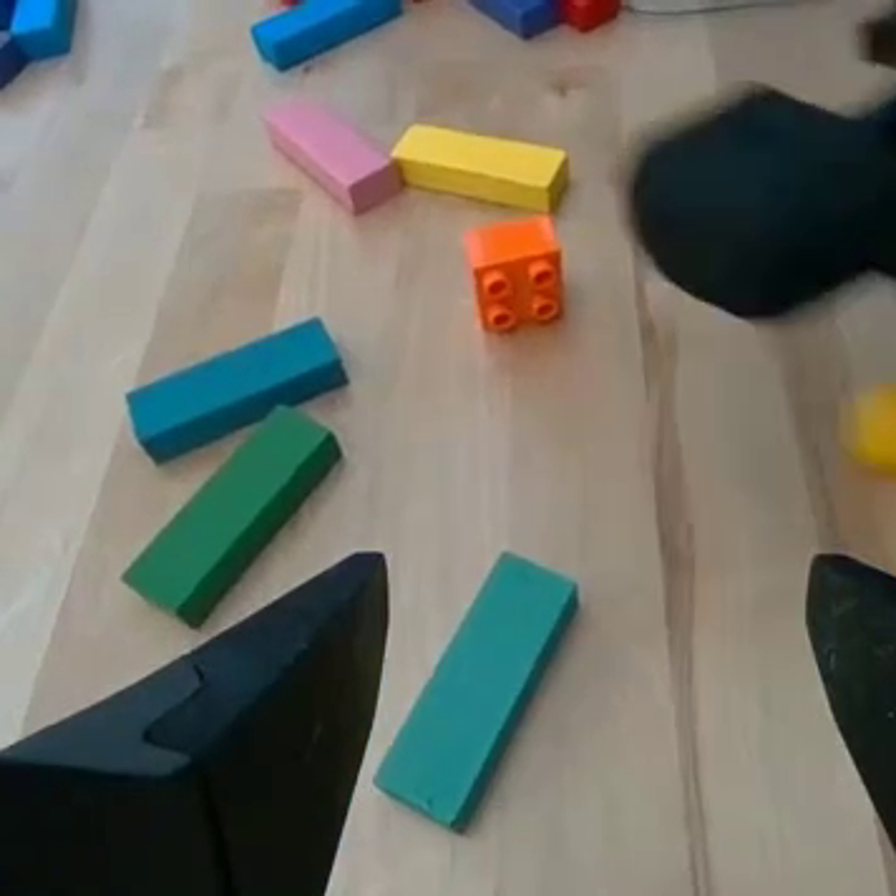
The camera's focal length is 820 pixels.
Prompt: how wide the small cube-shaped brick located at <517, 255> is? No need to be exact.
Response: 1 inch

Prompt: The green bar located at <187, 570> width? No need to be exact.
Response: 1 inch

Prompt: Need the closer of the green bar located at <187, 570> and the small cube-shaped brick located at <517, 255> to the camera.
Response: the green bar

